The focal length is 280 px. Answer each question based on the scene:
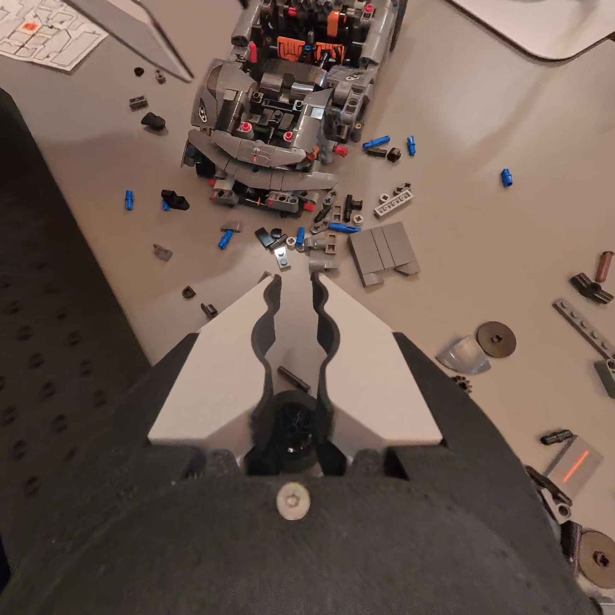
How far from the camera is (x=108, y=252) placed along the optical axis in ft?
0.697

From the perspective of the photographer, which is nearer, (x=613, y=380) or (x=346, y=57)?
(x=613, y=380)

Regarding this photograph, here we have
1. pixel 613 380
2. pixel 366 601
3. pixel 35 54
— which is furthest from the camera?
pixel 35 54

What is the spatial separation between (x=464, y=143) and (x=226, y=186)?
0.201 meters

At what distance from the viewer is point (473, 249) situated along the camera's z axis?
0.213 m

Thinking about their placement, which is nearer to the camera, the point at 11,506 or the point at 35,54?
the point at 11,506

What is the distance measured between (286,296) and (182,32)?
0.319 m

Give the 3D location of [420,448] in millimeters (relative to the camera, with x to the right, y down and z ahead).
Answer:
(24, 31, 64)

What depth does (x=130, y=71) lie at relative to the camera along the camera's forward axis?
27.4cm

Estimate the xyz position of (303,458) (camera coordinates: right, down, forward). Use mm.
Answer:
(-3, 82, 156)

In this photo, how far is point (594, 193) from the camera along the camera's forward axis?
0.744 ft

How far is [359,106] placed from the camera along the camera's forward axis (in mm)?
159

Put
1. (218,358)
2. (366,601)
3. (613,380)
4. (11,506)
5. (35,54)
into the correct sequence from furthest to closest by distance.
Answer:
(35,54) → (613,380) → (11,506) → (218,358) → (366,601)

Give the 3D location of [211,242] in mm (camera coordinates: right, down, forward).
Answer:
(-74, -50, 215)

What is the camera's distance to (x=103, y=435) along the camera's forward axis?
6.2 cm

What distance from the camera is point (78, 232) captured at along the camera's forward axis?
212 millimetres

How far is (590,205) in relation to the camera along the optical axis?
0.223 meters

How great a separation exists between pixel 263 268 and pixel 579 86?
1.075 ft

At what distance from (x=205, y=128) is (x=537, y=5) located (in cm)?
36.0

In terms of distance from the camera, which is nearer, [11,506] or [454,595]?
[454,595]

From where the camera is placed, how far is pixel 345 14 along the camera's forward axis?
0.213 m

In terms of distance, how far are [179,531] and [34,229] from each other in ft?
0.821

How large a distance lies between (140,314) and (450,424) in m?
0.201
